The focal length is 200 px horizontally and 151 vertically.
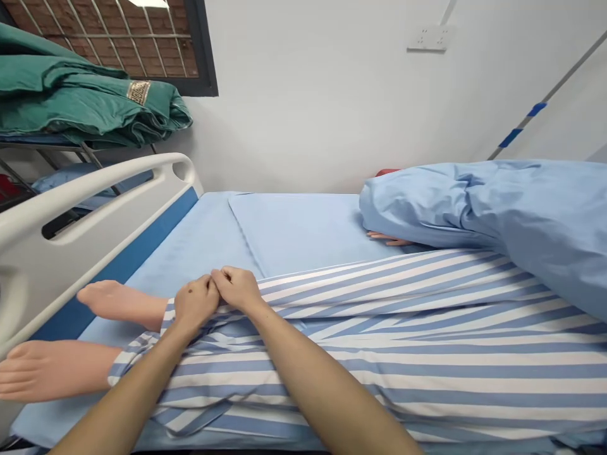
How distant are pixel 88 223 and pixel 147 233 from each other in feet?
0.530

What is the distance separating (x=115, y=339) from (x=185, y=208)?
548 millimetres

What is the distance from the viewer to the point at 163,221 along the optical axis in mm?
561

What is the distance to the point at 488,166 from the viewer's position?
54.2 cm

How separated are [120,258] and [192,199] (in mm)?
455

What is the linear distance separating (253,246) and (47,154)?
178.2cm

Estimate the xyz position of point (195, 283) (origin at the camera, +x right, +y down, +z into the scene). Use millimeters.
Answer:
(-190, 129, 322)

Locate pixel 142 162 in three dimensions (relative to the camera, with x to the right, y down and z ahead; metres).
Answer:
(-0.465, -0.248, 0.506)

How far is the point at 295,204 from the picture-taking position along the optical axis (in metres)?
0.822

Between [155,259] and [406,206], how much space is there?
0.701 metres

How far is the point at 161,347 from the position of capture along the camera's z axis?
23.6 cm

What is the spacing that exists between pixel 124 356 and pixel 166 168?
0.624 metres

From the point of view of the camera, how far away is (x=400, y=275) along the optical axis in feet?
1.423

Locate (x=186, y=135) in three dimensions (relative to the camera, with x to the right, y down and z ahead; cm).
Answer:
(-70.7, -73.7, 109.5)

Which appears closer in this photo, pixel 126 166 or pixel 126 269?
pixel 126 269

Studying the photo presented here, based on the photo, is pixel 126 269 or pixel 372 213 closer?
pixel 126 269

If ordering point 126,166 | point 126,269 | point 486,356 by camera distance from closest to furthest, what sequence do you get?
point 486,356, point 126,269, point 126,166

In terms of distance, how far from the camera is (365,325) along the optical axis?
41.0 centimetres

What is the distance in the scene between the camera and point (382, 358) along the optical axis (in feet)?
0.980

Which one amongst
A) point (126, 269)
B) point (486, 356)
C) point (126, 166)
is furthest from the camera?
point (126, 166)

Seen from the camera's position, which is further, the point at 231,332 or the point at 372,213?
the point at 372,213

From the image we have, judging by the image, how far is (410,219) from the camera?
554 millimetres

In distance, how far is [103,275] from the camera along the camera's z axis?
1.150 ft
